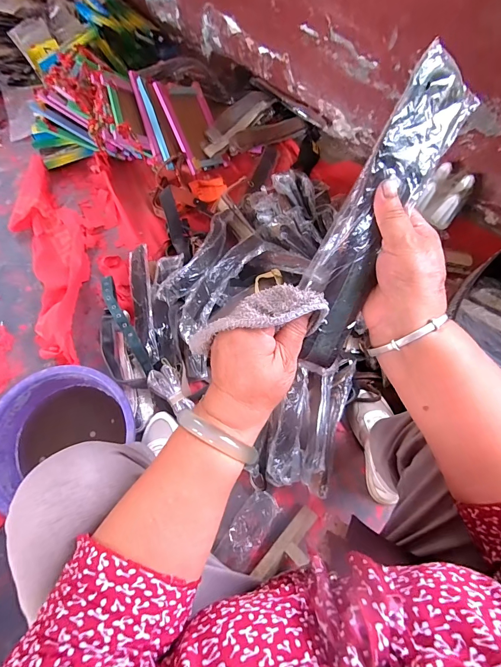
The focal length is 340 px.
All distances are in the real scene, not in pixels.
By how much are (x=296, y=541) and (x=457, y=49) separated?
1.044 metres

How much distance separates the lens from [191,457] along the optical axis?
0.260 m

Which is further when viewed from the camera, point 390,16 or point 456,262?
point 456,262

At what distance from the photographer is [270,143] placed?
3.309 feet

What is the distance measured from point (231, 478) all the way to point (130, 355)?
1.966ft

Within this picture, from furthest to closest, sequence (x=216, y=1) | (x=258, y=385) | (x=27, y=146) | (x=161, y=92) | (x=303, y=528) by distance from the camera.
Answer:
(x=27, y=146) > (x=216, y=1) > (x=161, y=92) > (x=303, y=528) > (x=258, y=385)

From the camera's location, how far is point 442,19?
673 millimetres

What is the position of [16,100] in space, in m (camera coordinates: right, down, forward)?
(-0.731, -0.730, 1.074)

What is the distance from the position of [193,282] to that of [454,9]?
2.373 feet

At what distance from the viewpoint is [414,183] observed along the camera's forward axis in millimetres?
277

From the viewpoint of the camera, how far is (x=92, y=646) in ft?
0.732

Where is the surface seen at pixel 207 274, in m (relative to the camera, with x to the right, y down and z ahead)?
(-0.097, -0.131, 0.769)

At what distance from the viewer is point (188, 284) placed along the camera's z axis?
29.39 inches

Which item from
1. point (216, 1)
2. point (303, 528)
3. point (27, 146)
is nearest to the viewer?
point (303, 528)

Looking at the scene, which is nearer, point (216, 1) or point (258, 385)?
point (258, 385)

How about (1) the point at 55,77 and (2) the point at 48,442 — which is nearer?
(2) the point at 48,442

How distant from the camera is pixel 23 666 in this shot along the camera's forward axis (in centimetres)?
21.7

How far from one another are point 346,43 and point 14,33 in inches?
38.17

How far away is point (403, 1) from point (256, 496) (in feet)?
3.482

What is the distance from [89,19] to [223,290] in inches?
39.69

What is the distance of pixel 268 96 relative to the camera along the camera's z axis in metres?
1.013

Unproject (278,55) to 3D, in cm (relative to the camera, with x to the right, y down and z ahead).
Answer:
(7.8, -77.4, 95.8)

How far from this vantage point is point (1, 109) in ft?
3.509
